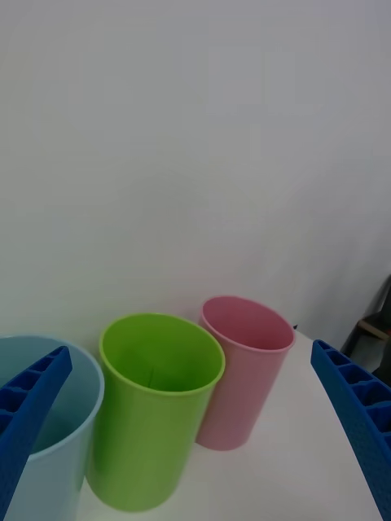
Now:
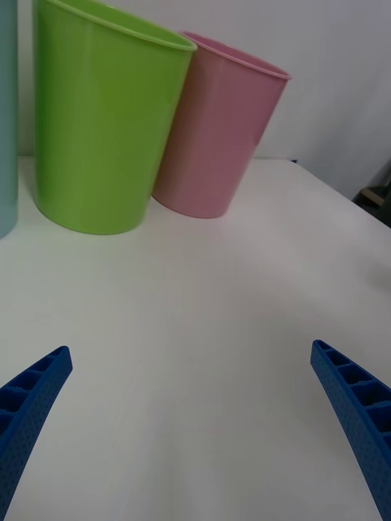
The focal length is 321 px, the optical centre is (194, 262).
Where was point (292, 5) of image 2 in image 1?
[275, 239]
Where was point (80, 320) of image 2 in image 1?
out of view
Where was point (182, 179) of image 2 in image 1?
[212, 424]
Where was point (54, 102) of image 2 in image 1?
[116, 429]
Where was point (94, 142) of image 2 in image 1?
[148, 452]
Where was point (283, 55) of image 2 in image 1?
[274, 267]
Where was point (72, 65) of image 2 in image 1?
[134, 413]
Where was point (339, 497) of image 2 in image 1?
out of view
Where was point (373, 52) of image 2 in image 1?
[343, 238]
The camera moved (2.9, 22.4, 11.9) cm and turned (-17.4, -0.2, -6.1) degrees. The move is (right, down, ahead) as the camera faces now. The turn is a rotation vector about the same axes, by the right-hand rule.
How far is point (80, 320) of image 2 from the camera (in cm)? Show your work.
Match in image 1: out of view, so can't triangulate
Estimated depth: about 29.6 cm
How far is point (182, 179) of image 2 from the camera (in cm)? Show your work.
Match in image 1: (212, 424)
Lens distortion: small
Without the rotation = (212, 424) rotated by (17.4, 0.2, 6.1) degrees = (201, 316)
Shift in y = 316 - 179 = 137 px
Pixels from centre = 316 - 262 = 54 px
Depth = (focal length * move down - pixels from centre * move ahead) / shift = (321 * 22.4 - 54 * 11.9) / 137 = (7190.4 - 642.6) / 137 = 6547.8 / 137 = 47.8 cm
